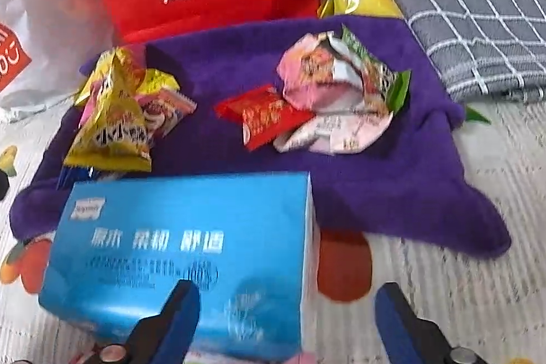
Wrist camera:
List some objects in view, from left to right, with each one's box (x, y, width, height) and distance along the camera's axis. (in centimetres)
1. purple towel: [10, 16, 501, 241]; 18.5 cm
2. blue tissue box: [39, 173, 279, 188]; 16.0 cm
3. yellow snack bag: [64, 58, 87, 114]; 22.4 cm
4. yellow snack bag: [75, 46, 70, 60]; 27.0 cm
5. yellow snack bag: [135, 69, 45, 27]; 29.4 cm
6. pink snack packet: [135, 86, 62, 61]; 27.3 cm
7. red snack packet: [214, 85, 100, 66]; 24.1 cm
8. pink snack packet: [274, 113, 119, 42]; 22.6 cm
9. pink snack package: [277, 33, 87, 80]; 20.3 cm

